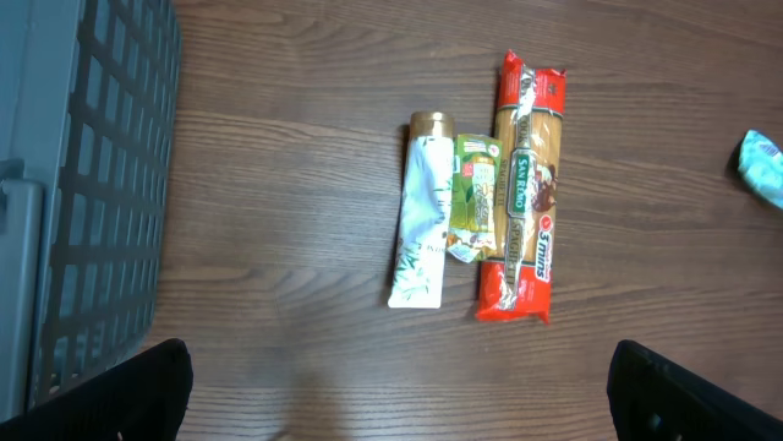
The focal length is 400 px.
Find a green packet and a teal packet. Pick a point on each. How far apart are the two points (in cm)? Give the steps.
Green packet: pixel (471, 245), depth ≈ 42.0 cm
Teal packet: pixel (760, 152), depth ≈ 54.8 cm
Difference in the image plane ≈ 44.6 cm
Depth difference = 54.8 - 42.0 = 12.8 cm
Distance = √(difference in the image plane² + depth difference²) = √(44.6² + 12.8²) = 46.4 cm
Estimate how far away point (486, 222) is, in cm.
42.0
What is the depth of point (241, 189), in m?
0.42
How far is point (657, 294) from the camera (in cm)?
52.0
